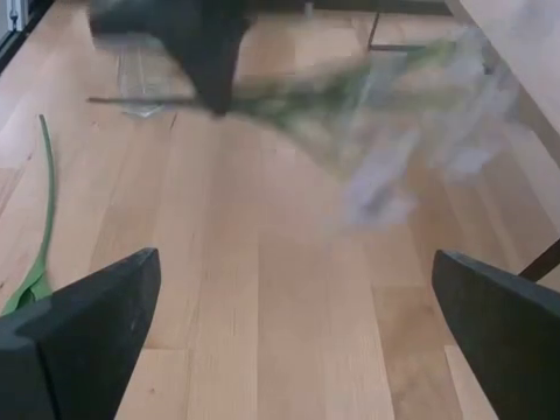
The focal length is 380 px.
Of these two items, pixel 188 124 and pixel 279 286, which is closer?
pixel 279 286

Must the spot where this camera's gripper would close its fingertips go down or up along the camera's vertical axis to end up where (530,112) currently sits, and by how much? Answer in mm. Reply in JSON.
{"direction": "up", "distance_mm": 79}

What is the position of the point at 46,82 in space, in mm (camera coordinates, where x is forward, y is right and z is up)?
(436, -286, 156)

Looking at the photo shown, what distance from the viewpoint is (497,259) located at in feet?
1.13

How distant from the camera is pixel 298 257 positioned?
322 millimetres

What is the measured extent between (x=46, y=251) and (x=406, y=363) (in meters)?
0.30

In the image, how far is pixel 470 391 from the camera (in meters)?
0.27

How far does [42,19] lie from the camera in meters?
0.52

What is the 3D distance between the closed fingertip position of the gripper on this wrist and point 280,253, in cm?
21.4

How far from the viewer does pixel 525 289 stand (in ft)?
0.27

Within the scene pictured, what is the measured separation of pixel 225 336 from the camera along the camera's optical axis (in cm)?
27.5

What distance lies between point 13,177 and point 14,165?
18mm

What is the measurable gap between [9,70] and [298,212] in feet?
1.34

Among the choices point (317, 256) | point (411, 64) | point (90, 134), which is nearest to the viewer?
point (317, 256)

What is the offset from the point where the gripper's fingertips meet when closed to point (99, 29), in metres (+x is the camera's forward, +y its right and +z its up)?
(0.082, -0.099, 0.114)

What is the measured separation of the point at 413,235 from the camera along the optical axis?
349 mm

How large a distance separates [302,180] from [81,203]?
0.21 meters

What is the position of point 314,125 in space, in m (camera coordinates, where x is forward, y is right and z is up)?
(0.430, 0.038, 0.096)

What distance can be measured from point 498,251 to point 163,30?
32.9cm

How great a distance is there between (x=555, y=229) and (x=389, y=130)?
0.616 feet

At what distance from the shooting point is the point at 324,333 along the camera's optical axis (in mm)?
285

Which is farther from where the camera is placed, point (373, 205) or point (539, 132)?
point (373, 205)

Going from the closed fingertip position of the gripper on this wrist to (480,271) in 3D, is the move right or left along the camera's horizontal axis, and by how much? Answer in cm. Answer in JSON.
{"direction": "right", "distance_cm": 4.4}

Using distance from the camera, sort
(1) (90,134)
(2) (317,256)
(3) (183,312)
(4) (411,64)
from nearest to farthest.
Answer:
(3) (183,312), (2) (317,256), (1) (90,134), (4) (411,64)

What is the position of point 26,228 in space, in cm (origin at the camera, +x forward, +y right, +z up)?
(31.3, -22.3, -1.6)

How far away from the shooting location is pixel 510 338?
0.266 feet

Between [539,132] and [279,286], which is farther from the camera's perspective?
[279,286]
